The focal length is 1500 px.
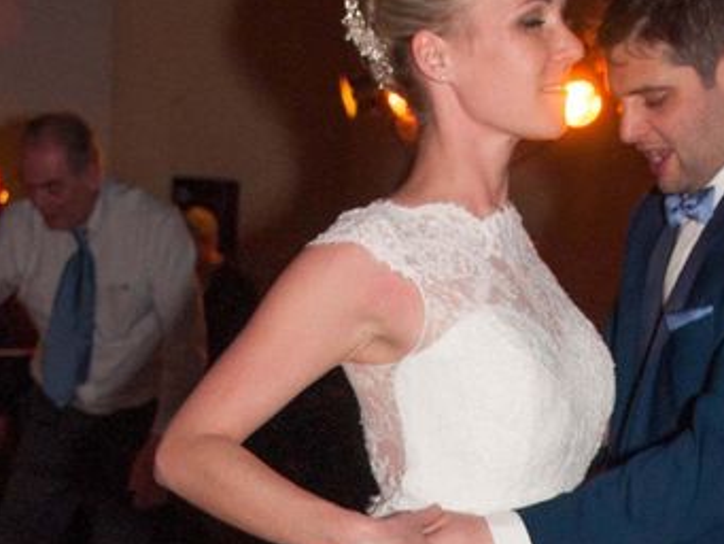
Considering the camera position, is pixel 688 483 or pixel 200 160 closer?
pixel 688 483

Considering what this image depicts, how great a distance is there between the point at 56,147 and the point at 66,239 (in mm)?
346

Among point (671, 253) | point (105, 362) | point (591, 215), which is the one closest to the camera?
point (671, 253)

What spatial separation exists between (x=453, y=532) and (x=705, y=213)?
0.64 m

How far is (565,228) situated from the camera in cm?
579

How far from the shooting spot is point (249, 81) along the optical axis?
7.95 meters

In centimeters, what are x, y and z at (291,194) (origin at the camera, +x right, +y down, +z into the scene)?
(-38, -42, 815)

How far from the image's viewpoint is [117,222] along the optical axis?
4.04 m

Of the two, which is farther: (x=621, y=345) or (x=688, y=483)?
(x=621, y=345)

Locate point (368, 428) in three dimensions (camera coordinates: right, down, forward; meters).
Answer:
(0.01, 0.20, 1.96)

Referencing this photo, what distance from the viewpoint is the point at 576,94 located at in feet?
6.58

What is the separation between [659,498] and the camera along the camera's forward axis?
70.6 inches

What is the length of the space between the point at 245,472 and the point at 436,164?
0.53 metres

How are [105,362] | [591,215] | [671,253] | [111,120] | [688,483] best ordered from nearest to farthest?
1. [688,483]
2. [671,253]
3. [105,362]
4. [591,215]
5. [111,120]

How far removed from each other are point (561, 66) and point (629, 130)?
286 mm

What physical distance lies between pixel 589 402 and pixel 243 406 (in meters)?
0.50

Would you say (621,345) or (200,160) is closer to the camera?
(621,345)

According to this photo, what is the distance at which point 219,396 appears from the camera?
68.8 inches

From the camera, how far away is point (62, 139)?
3929 millimetres

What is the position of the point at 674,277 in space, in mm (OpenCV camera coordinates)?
(456, 8, 2168)

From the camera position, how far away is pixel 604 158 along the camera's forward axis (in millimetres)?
5514

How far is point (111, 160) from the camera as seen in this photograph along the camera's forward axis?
764 centimetres

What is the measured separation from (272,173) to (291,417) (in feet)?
10.6
